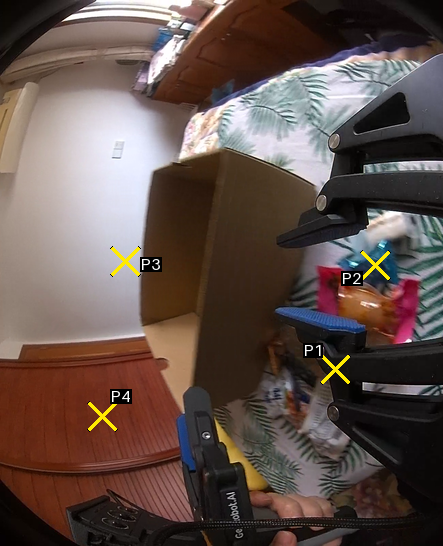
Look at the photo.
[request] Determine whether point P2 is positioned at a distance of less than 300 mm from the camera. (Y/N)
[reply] Y.
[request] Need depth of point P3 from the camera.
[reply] Roughly 1875 mm.
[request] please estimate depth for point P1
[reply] Roughly 64 mm.
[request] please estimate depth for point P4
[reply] Roughly 707 mm.
